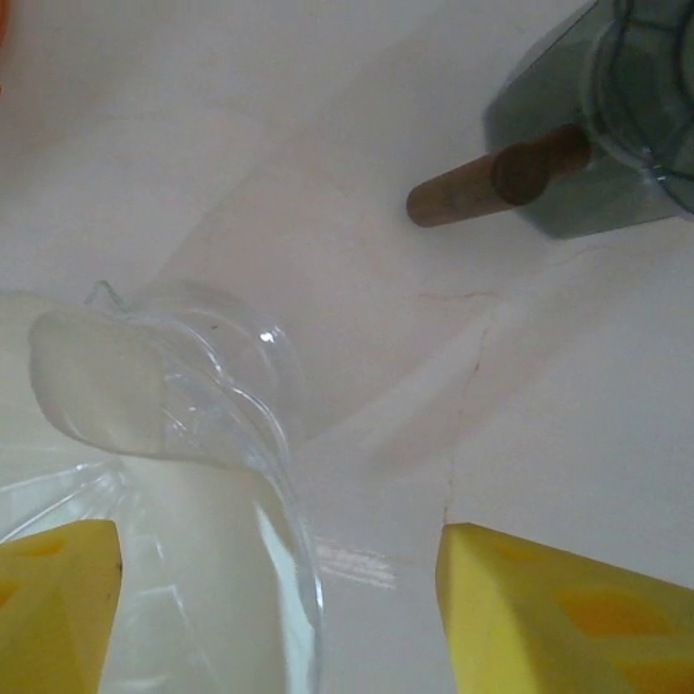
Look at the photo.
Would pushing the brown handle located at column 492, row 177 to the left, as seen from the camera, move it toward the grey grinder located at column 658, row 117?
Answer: No.
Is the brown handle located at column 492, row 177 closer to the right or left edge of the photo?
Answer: Right.
